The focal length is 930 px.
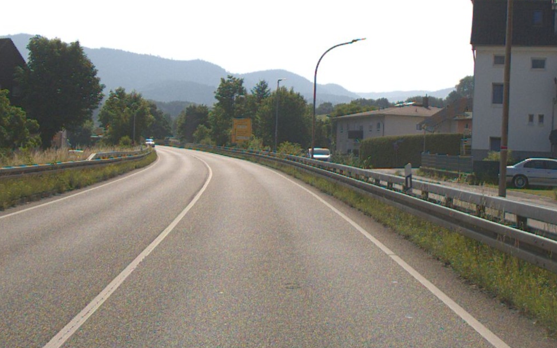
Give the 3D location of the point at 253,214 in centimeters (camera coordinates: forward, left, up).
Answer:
(2106, 57, -86)

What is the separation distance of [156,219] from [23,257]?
6.39 metres

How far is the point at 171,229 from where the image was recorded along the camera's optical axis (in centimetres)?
1709

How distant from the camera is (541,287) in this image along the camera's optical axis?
9003 mm

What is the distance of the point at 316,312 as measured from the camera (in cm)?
873

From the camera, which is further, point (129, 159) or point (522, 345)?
point (129, 159)

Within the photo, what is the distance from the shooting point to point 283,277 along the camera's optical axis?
36.5 ft

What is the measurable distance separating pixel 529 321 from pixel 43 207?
16834 millimetres

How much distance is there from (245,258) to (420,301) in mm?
3861

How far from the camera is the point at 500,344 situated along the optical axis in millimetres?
7359

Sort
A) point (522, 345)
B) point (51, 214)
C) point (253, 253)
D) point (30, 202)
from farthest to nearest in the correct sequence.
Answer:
point (30, 202)
point (51, 214)
point (253, 253)
point (522, 345)

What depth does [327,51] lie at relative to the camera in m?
46.3

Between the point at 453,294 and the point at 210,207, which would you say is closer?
the point at 453,294

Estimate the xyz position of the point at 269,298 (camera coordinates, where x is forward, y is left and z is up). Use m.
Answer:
(9.51, 0.08, -1.21)

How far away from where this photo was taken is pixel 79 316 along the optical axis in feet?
27.5

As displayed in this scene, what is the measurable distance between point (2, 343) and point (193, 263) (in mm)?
5000

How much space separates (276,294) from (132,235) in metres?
6.82

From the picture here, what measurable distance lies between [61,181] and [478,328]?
2174 centimetres

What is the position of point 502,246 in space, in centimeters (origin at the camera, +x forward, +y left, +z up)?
(1077, -261, -80)

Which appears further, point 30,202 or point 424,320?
point 30,202

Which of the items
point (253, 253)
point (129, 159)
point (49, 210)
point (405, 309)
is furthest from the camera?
point (129, 159)

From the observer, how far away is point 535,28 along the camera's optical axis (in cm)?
5507

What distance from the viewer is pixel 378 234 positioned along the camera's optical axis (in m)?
16.4
